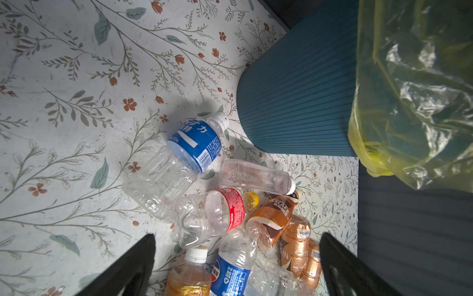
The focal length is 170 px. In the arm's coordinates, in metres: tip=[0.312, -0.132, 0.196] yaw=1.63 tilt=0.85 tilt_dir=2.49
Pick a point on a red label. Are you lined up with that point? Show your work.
Red label: at (234, 198)
Going straight down, the gripper lands at: (159, 201)
Error right in the image: about 0.096 m
Error up in the image: about 0.000 m
Image right, in the arm's axes = (cos(yaw), sin(yaw)) = (cos(1.63), sin(1.63)) = (-0.059, 0.998)
Image up, in the arm's axes = (-sin(yaw), cos(yaw)) = (-0.998, -0.059)
Move = error right * image right + error up * image up = 0.096 * (-0.059, 0.998) + 0.000 * (-0.998, -0.059) = (-0.006, 0.096) m
New position = tip + move = (0.312, -0.132) + (-0.006, 0.096) = (0.306, -0.036) m
Distance to move = sqrt((-0.006)^2 + 0.096^2) = 0.096 m
Lined up (within 0.02 m)? 0.096 >= 0.02, so no
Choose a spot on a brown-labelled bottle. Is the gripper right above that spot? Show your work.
Brown-labelled bottle: at (296, 233)
Going straight down, the gripper lands at: (159, 201)
Error right in the image: about 0.251 m
Error up in the image: about -0.077 m
Image right, in the arm's axes = (cos(yaw), sin(yaw)) = (cos(1.63), sin(1.63)) = (-0.059, 0.998)
Image up, in the arm's axes = (-sin(yaw), cos(yaw)) = (-0.998, -0.059)
Move = error right * image right + error up * image up = 0.251 * (-0.059, 0.998) + (-0.077) * (-0.998, -0.059) = (0.062, 0.255) m
New position = tip + move = (0.312, -0.132) + (0.062, 0.255) = (0.374, 0.123) m
Distance to move = sqrt(0.062^2 + 0.255^2) = 0.262 m
Lined up (within 0.02 m)? 0.262 >= 0.02, so no
